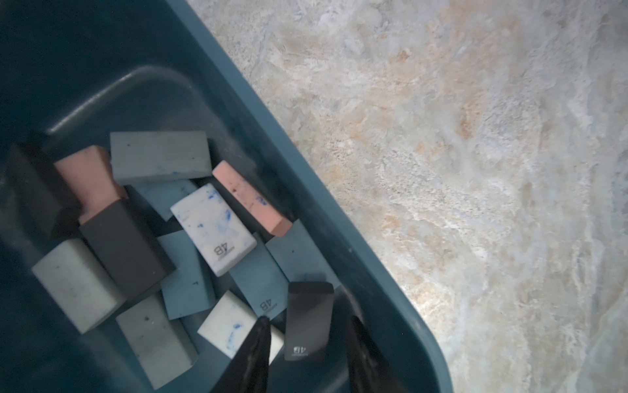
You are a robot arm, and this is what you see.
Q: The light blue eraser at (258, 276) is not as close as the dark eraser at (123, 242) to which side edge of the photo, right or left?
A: left
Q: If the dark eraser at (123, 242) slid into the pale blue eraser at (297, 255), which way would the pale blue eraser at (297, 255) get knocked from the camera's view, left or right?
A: right
